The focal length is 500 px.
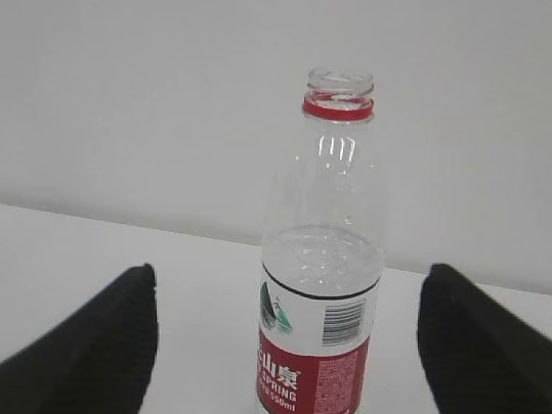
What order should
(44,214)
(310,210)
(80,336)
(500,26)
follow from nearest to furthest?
1. (80,336)
2. (310,210)
3. (500,26)
4. (44,214)

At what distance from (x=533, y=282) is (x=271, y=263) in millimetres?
329

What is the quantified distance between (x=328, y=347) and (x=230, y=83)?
268 mm

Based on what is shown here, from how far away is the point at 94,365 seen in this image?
0.280 feet

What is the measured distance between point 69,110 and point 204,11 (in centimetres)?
17.4

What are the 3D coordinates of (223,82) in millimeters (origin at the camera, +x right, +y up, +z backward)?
(-46, 110, -440)

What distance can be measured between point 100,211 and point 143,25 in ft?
0.683

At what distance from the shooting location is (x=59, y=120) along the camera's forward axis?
0.496 m

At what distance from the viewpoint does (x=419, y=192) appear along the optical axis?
1.469 feet

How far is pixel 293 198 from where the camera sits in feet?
0.760

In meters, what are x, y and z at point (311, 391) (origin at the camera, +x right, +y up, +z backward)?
(0.018, -0.094, -0.264)

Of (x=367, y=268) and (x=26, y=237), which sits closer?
(x=367, y=268)

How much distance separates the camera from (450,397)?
3.95 inches

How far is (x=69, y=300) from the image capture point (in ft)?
1.361

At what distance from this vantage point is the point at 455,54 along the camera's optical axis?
0.385 metres

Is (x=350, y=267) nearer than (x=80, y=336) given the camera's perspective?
No

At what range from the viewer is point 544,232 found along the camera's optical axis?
0.440 m

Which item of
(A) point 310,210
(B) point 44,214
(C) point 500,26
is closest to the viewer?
(A) point 310,210

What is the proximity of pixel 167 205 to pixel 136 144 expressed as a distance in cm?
7.0

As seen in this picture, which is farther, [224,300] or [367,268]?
[224,300]

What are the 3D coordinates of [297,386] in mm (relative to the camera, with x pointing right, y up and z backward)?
(11, -92, -264)

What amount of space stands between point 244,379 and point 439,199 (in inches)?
9.02

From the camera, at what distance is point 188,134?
1.552ft
